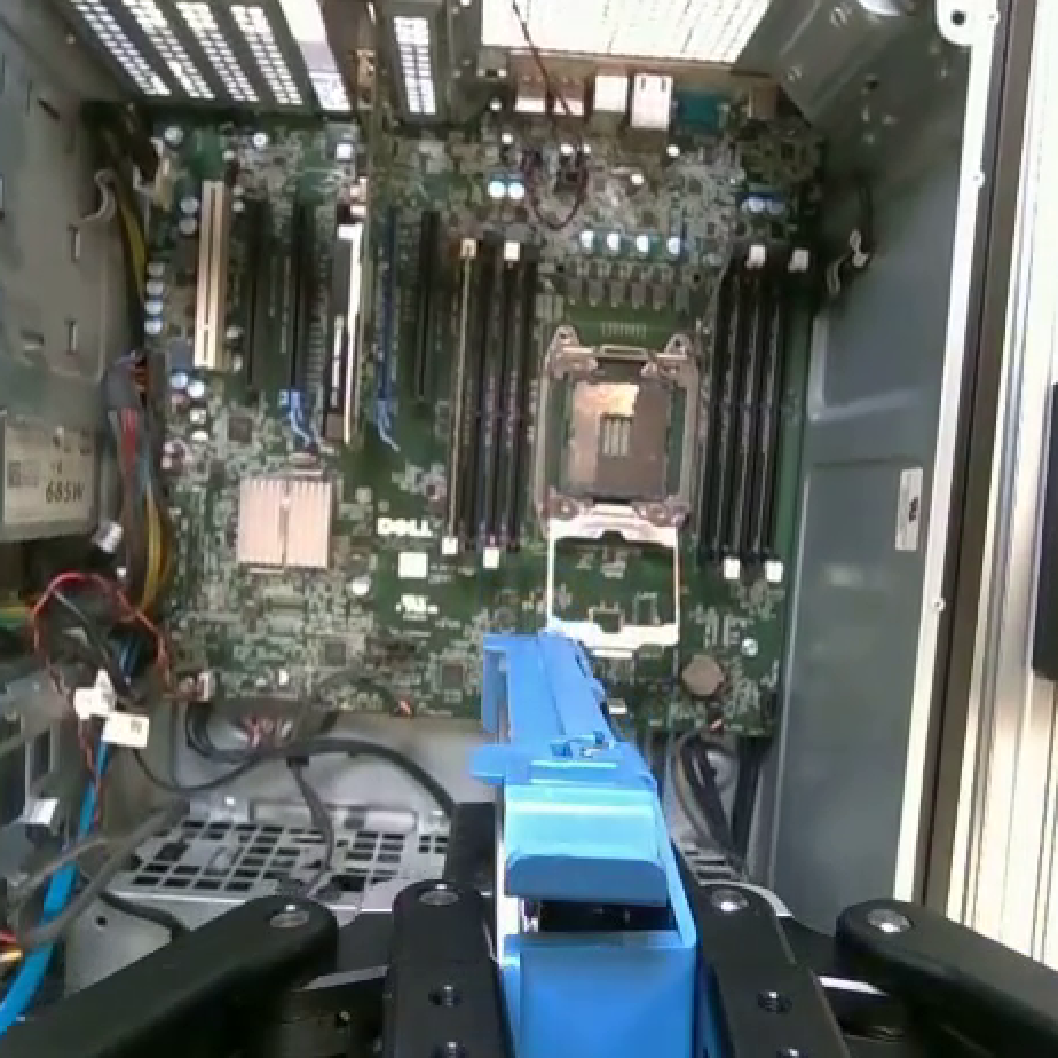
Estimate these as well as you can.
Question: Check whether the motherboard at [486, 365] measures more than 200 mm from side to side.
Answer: yes

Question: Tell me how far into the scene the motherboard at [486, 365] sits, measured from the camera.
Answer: ~17.3 in

